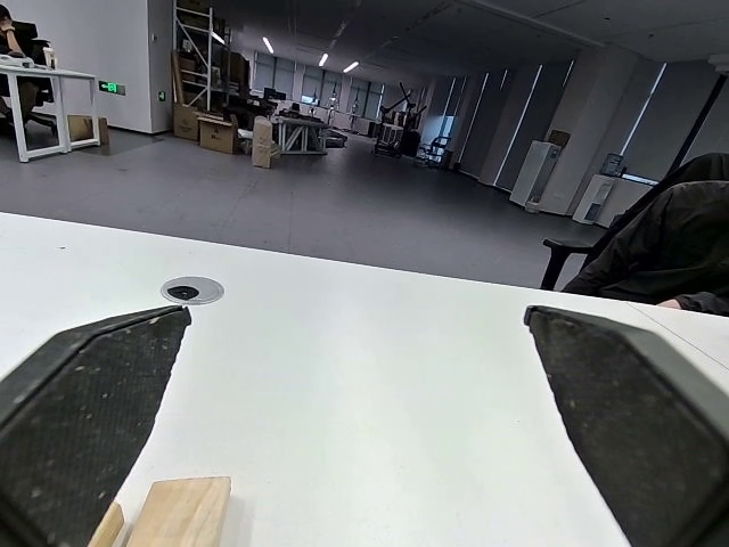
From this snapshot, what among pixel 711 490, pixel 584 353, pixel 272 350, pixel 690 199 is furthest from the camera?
pixel 690 199

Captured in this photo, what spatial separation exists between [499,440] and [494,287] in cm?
28.1

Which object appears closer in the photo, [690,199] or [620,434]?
[620,434]

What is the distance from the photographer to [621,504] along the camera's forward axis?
5.9 centimetres

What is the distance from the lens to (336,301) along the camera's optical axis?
375 mm

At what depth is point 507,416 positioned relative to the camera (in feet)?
0.910

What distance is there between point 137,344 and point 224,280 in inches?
12.14

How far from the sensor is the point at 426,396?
0.279m

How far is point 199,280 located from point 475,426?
29.5 centimetres

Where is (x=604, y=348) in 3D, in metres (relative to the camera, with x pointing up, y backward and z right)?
(-0.010, -0.068, 0.048)

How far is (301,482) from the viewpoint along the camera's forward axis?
0.198 meters

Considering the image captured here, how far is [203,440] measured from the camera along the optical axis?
8.21 inches

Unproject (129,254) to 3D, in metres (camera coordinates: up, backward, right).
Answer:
(0.046, -0.383, -0.254)

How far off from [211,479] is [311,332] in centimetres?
16.0

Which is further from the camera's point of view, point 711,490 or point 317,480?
point 317,480

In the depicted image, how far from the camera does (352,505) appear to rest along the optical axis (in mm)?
192

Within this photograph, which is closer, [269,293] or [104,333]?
[104,333]

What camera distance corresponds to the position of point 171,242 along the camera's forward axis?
42.3 centimetres

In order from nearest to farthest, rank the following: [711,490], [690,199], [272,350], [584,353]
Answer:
1. [711,490]
2. [584,353]
3. [272,350]
4. [690,199]

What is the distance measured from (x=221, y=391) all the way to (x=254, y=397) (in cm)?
2.3

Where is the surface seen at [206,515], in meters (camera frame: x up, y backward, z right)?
(-0.104, -0.164, -0.072)

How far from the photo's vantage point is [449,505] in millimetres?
204

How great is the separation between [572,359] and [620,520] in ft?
0.099
